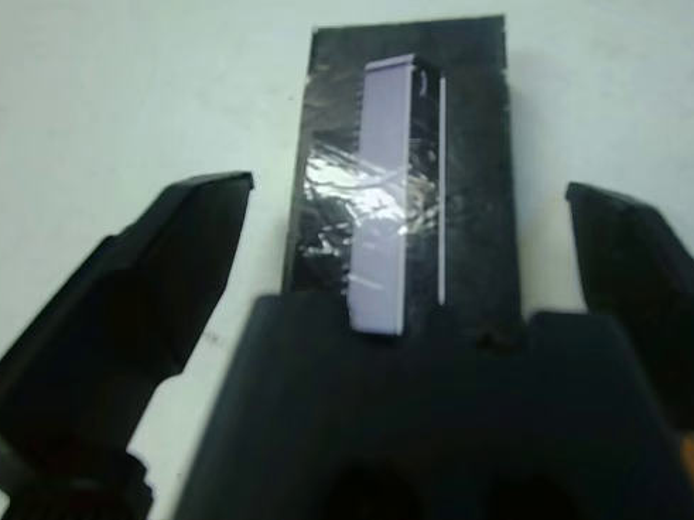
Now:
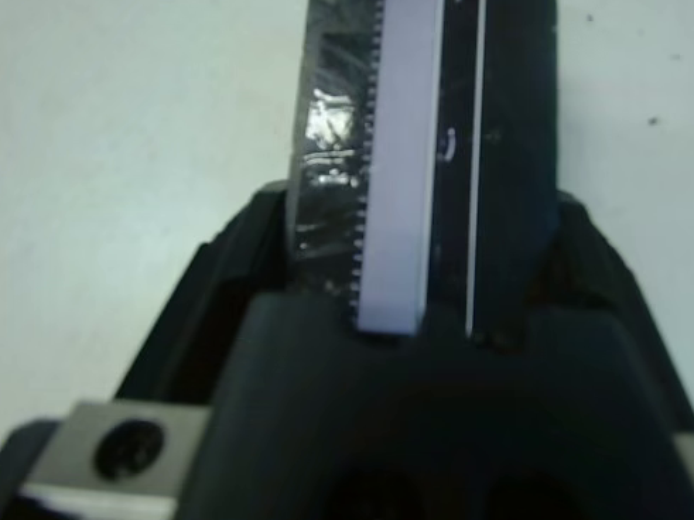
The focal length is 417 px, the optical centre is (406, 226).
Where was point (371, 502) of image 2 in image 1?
on the gripper
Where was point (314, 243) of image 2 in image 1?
moved
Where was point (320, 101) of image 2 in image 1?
moved
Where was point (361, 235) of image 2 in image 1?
moved
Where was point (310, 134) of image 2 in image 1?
moved
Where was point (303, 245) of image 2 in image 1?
moved
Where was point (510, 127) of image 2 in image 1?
moved
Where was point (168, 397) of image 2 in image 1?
on the gripper
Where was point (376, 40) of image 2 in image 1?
moved
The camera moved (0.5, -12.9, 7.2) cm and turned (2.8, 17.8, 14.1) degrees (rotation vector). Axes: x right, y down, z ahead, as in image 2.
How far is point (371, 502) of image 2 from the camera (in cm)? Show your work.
In image 1: it moves with the camera, so can't triangulate
Depth by eye ≈ 4.2 cm
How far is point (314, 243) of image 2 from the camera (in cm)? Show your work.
In image 1: it moved, so can't triangulate
Depth by eye ≈ 8.7 cm
